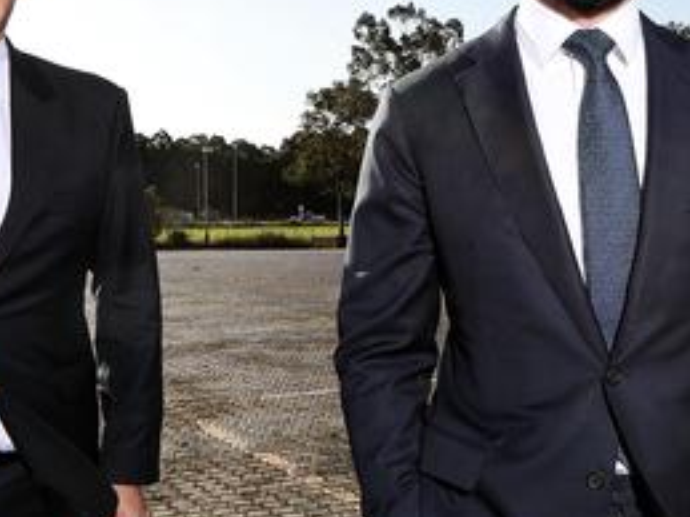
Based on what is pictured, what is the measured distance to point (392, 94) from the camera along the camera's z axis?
6.84ft

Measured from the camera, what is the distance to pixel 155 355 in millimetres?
2706

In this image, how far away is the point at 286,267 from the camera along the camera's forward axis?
116ft

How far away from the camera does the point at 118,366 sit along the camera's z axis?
2661 millimetres

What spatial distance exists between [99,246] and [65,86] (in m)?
0.38

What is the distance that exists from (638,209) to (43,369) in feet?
4.36

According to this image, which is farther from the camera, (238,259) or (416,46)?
(416,46)

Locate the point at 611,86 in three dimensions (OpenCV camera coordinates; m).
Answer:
(0.48, -0.31, 1.98)

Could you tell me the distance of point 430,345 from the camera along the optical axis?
209 centimetres

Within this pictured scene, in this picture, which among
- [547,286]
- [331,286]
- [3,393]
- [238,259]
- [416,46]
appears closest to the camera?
[547,286]

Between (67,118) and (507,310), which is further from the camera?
(67,118)

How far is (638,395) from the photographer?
186 cm

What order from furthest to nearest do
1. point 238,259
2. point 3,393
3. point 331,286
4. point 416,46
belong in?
1. point 416,46
2. point 238,259
3. point 331,286
4. point 3,393

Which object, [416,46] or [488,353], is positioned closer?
[488,353]

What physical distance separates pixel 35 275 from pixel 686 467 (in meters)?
1.42

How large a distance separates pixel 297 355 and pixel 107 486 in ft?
37.0

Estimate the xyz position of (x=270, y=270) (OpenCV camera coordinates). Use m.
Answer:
(-2.13, 0.34, 33.72)

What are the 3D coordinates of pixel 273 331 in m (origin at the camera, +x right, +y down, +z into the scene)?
(-1.02, 1.07, 16.72)

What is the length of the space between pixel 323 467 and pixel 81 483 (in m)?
5.36

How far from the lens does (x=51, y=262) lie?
2535 millimetres

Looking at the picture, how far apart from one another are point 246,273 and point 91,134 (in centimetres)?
2994

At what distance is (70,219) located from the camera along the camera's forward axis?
8.41ft

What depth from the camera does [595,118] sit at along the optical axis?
1963 millimetres
